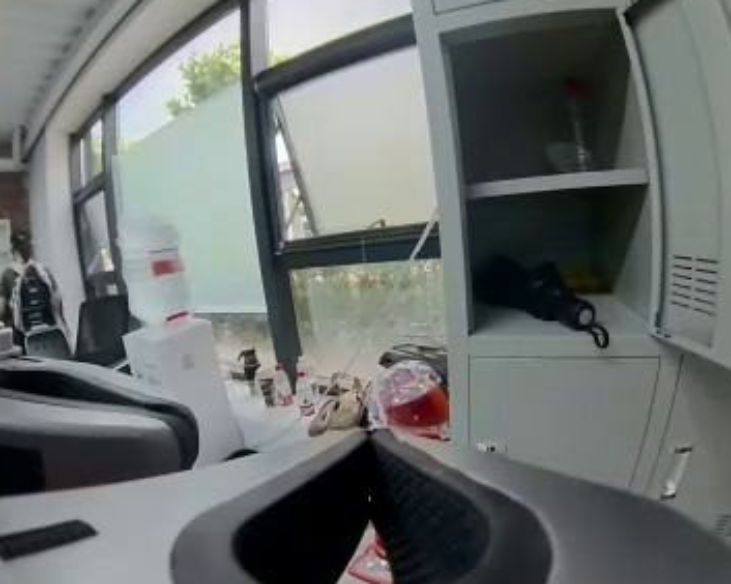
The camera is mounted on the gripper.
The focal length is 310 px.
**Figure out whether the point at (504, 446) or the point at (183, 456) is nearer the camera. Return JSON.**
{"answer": "point at (183, 456)"}

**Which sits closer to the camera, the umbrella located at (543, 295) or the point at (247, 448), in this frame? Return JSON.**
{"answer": "umbrella located at (543, 295)"}

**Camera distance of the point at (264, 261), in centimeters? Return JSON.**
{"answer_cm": 142.5}

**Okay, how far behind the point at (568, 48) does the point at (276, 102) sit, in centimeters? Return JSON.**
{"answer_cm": 98.5}

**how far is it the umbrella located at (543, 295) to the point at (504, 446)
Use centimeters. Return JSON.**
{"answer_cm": 23.4}

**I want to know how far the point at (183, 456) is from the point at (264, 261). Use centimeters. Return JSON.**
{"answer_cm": 141.3}

